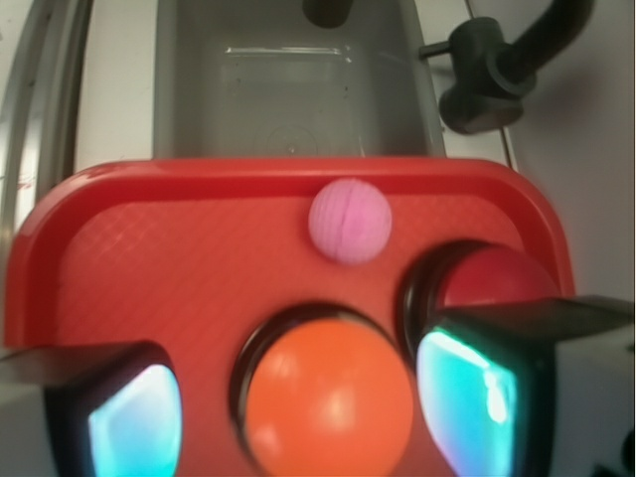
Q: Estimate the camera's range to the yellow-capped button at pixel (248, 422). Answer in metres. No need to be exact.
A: I'd need a view that shows the yellow-capped button, and this one doesn't.
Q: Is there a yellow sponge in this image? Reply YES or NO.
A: NO
Q: At which pixel can you see a ball, and how far away, in metres?
A: (349, 220), 0.14 m
Q: Report the depth value at the spot at pixel (360, 213). Answer in metres. No need to be exact.
A: 0.14 m
Q: Estimate how far from the lens the orange button at pixel (328, 397) is. Answer in metres. No need to be exact.
A: 0.13 m
